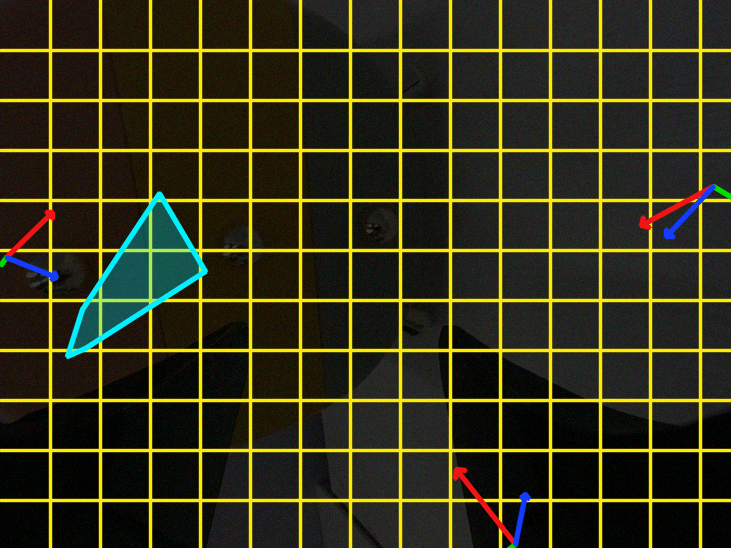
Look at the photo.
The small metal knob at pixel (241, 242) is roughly 1.8 centimetres across.
